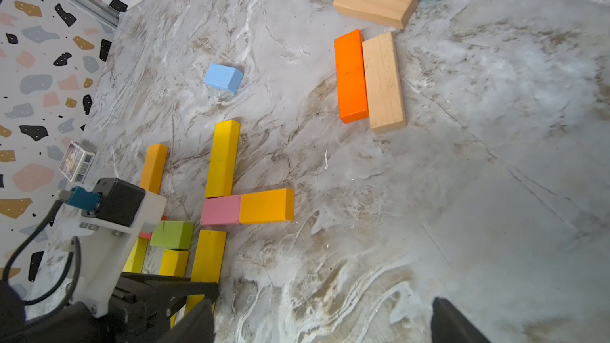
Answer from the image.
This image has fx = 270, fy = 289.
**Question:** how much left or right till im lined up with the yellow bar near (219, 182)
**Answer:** left 12.3 centimeters

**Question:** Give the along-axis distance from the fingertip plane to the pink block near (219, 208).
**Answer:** around 18.0 centimeters

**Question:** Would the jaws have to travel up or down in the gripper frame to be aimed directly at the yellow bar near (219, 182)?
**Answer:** down

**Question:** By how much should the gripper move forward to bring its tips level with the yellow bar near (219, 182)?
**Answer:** around 20.3 centimeters

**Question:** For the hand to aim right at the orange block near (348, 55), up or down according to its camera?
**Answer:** up

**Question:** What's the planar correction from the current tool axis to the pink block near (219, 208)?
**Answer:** left 11.8 centimeters, down 8.8 centimeters

